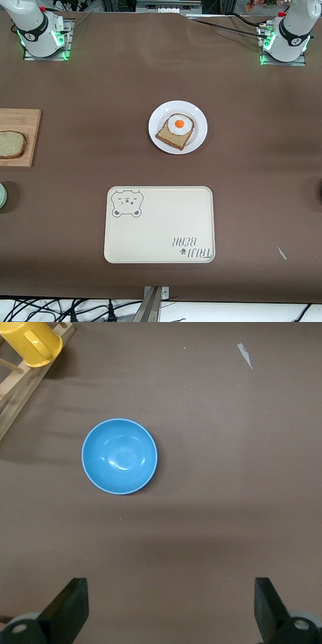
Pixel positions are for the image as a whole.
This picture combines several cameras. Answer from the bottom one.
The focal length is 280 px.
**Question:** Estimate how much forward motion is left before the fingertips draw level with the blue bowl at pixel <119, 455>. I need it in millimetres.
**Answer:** Around 383 mm forward.

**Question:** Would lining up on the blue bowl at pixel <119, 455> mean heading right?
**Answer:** No

